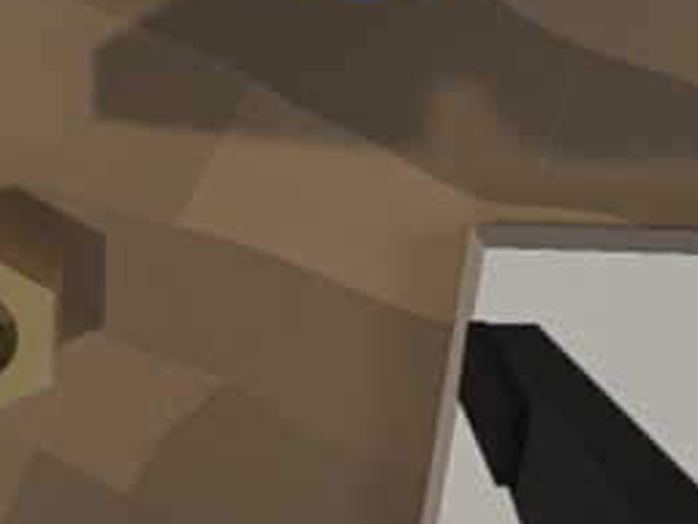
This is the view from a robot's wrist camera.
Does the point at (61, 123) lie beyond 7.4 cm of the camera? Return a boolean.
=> True
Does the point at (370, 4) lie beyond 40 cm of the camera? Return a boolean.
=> False
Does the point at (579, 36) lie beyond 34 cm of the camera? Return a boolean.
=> False
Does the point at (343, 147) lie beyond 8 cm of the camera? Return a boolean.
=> True
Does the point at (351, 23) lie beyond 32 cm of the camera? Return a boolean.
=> False
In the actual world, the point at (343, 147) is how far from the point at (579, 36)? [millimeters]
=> ~43 mm
